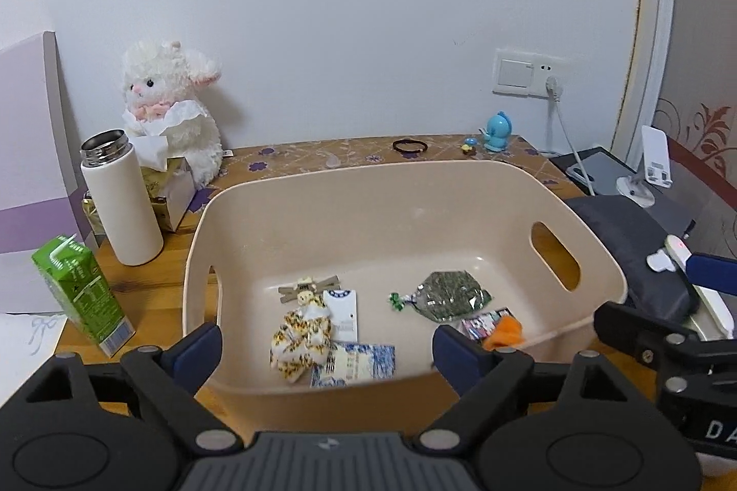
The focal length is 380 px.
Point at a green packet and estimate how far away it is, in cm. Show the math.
Pixel: (451, 298)
Edge pixels: (393, 308), (482, 288)
Apparent size = √((482 − 393)² + (308 − 288)²) = 91 px
Actual size ≈ 8.6 cm
Distance = focal length × actual size ÷ apparent size = 380 × 8.6 ÷ 91 = 35.9 cm
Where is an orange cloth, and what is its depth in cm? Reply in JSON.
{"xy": [507, 331], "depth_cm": 28.5}
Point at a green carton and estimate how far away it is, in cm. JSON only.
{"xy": [81, 295], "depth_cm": 27.1}
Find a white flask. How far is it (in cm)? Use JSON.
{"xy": [121, 201], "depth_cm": 36.8}
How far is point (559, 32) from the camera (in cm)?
57.4
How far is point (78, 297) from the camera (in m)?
0.268
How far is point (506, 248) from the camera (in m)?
0.370
